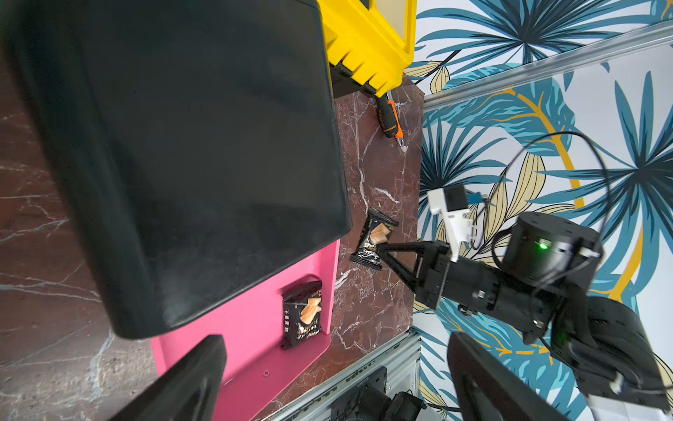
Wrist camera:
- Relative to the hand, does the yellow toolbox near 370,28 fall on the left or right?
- Right
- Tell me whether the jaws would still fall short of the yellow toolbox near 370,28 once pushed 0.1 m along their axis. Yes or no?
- Yes
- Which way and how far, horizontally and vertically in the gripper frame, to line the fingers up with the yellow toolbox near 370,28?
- 0.039 m right; 0.138 m up
